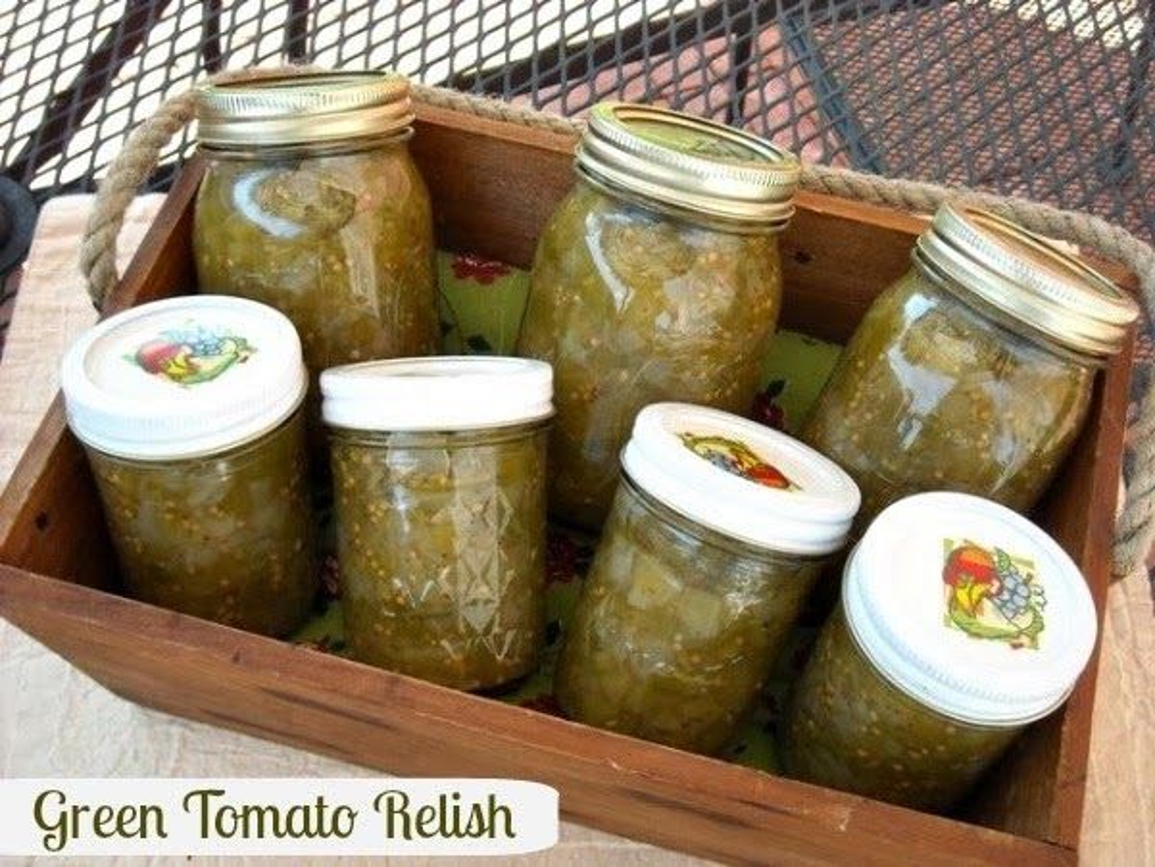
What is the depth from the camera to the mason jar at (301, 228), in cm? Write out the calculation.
Edge pixels: (312, 72), (312, 388)
True size across the view ≈ 15.3 cm
Size in pixels = 388 - 72 = 316 px
Focal length ≈ 1260 px
Depth = focal length · true size / size in pixels = 1260 · 15.3 / 316 = 61.0 cm
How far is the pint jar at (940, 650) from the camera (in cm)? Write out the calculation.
Edge pixels: (1010, 509), (888, 802)
True size across the view ≈ 13.0 cm
Size in pixels = √((1010 - 888)² + (802 - 509)²) = 317 px
Depth = focal length · true size / size in pixels = 1260 · 13.0 / 317 = 51.7 cm
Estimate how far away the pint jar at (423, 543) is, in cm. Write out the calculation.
Edge pixels: (462, 355), (462, 691)
True size across the view ≈ 15.2 cm
Size in pixels = 691 - 355 = 336 px
Depth = focal length · true size / size in pixels = 1260 · 15.2 / 336 = 57.0 cm
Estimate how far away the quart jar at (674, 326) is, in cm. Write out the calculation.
Edge pixels: (696, 116), (594, 527)
True size across the view ≈ 20.0 cm
Size in pixels = √((696 - 594)² + (527 - 116)²) = 423 px
Depth = focal length · true size / size in pixels = 1260 · 20.0 / 423 = 59.6 cm
